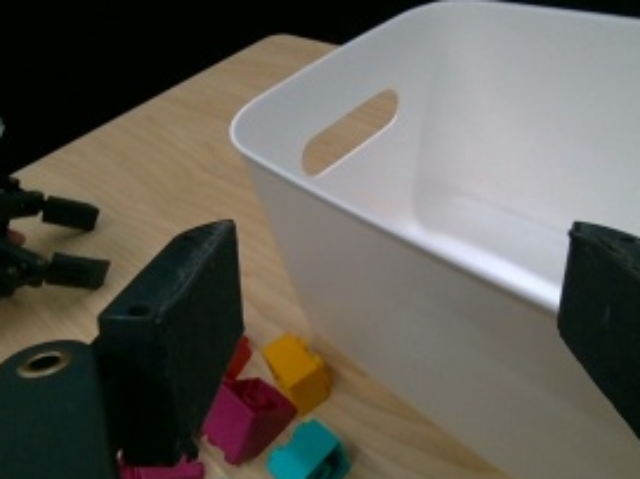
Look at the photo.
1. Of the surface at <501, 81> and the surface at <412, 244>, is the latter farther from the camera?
no
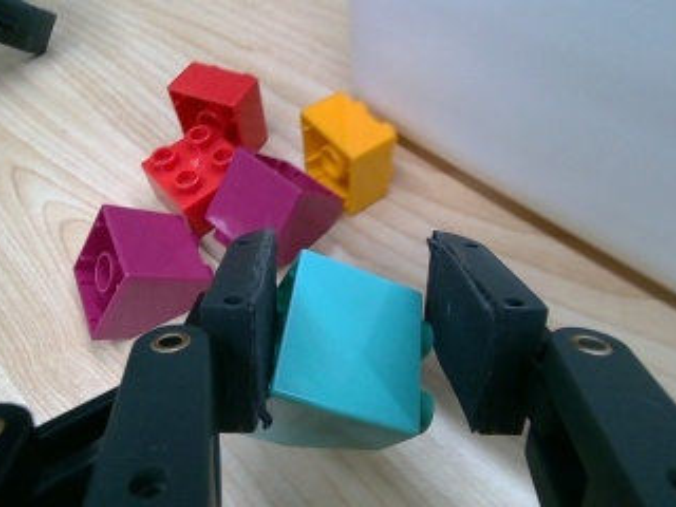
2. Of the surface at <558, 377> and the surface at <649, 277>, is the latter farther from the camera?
yes
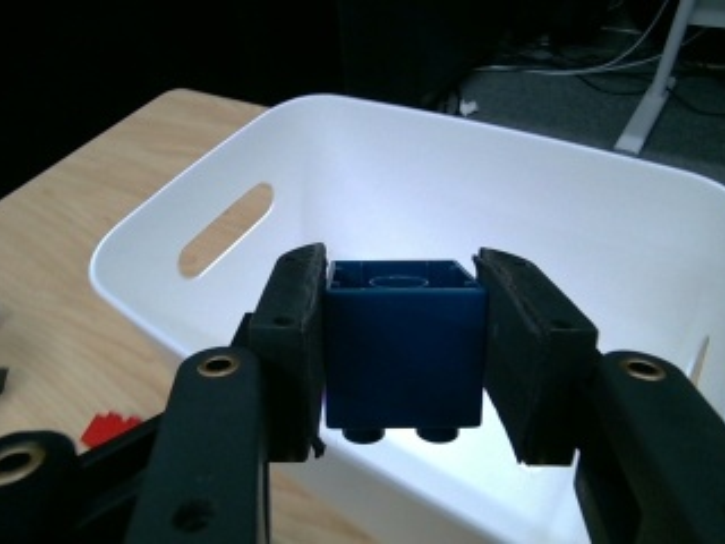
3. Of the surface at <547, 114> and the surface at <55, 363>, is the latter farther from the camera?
no
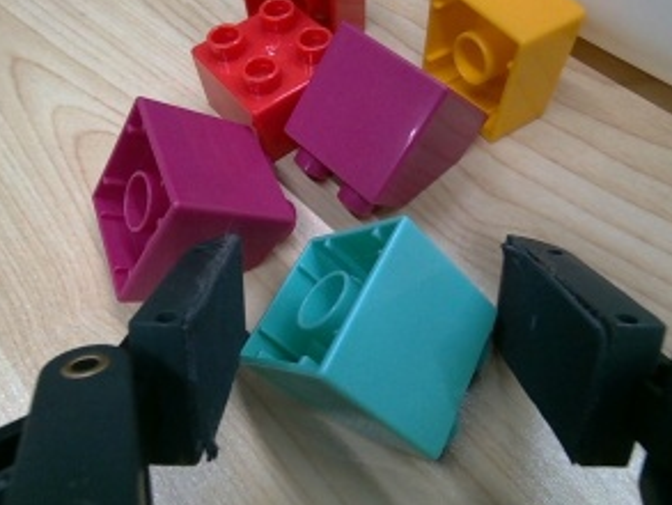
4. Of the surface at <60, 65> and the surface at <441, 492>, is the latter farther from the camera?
no
